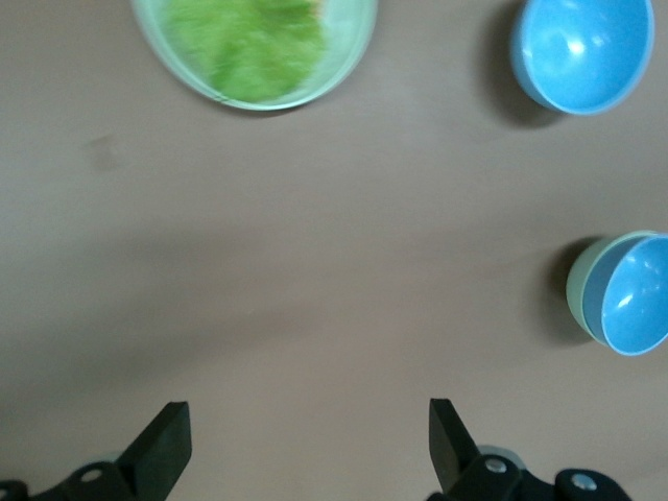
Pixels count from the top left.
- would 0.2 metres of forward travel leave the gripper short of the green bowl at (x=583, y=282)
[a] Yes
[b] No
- a
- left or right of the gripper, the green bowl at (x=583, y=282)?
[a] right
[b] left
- a
